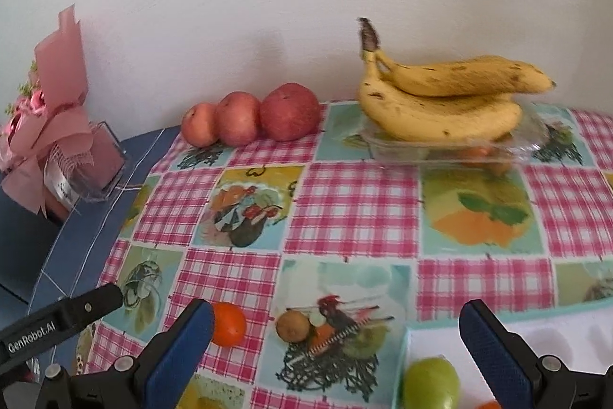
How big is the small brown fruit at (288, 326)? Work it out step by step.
Real size ~ 2.7 cm
Edges: (275, 326), (310, 326)
Size in the image = 310 - 275 = 35 px
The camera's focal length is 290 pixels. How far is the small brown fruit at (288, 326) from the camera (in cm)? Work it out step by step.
Distance = focal length * real size / size in the image = 290 * 2.7 / 35 = 22.4 cm
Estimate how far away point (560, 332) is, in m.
0.17
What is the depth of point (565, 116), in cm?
29.6
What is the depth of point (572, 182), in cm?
24.3
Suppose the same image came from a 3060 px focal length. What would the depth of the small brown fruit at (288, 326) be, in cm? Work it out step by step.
Distance = focal length * real size / size in the image = 3060 * 2.7 / 35 = 236.1 cm
